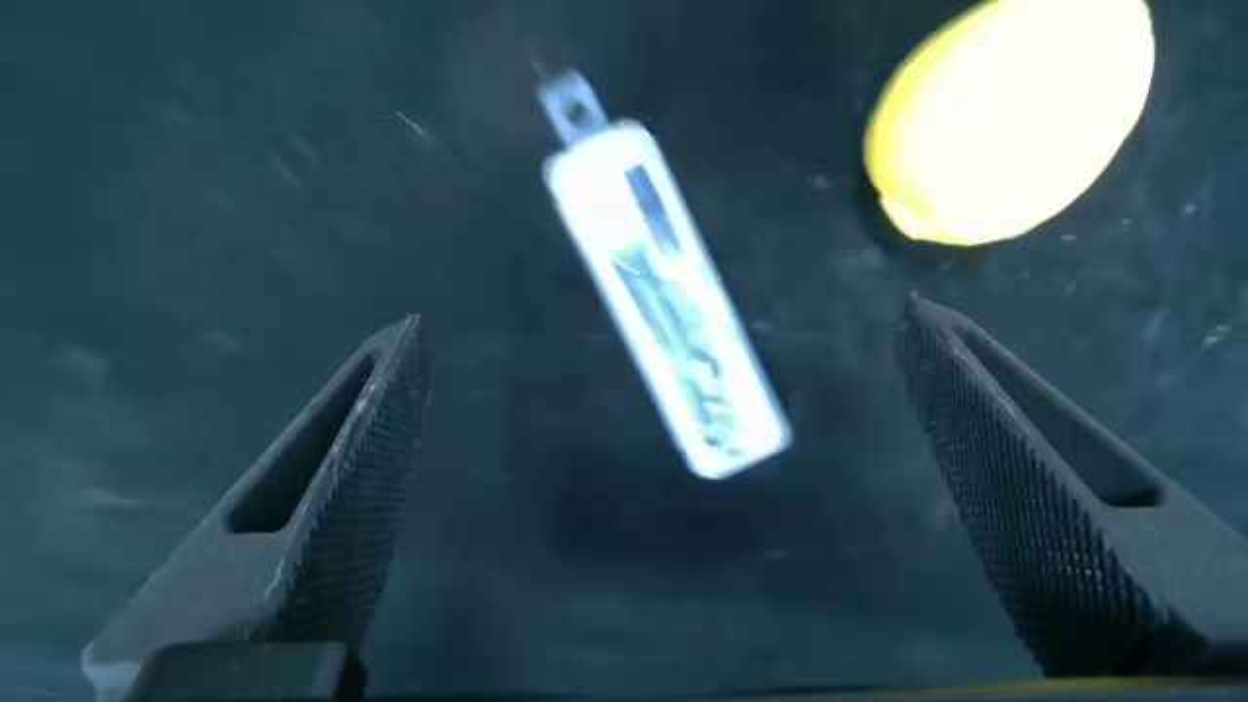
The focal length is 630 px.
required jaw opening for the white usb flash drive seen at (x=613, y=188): 3.9 centimetres.
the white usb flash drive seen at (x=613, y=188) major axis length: 15.3 centimetres.
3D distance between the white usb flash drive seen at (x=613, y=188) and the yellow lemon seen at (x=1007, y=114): 11.2 centimetres.
